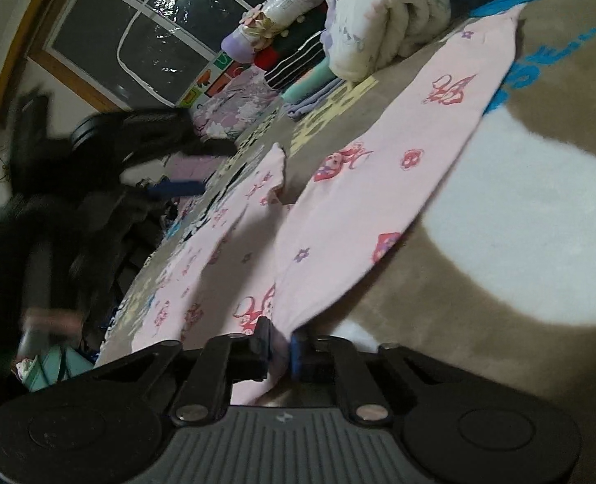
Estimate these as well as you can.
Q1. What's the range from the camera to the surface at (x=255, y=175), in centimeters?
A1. Around 40.4 centimeters.

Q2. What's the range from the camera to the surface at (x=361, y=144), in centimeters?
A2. Around 20.7 centimeters.

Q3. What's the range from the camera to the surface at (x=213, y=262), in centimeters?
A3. Around 29.2 centimeters.

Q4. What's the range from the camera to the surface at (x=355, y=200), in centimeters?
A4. Around 16.8 centimeters.

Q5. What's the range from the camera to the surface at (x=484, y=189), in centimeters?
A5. Around 10.7 centimeters.

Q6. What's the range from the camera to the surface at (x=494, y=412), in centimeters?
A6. Around 4.8 centimeters.

